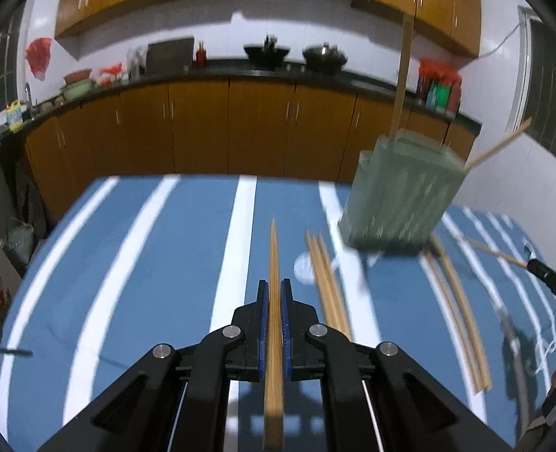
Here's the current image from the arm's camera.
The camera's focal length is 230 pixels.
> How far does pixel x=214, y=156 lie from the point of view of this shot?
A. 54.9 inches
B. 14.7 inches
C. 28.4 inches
A.
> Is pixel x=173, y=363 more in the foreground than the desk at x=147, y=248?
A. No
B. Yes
B.
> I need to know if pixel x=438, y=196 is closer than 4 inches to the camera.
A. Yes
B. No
B.
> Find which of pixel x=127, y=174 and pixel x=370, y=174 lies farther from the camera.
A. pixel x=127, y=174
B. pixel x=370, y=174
A.
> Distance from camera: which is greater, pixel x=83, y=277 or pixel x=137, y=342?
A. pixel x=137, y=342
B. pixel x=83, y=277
B.
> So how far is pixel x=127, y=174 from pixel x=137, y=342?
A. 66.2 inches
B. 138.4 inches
A.
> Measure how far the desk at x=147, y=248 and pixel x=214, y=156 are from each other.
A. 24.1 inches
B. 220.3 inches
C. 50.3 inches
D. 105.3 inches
C.
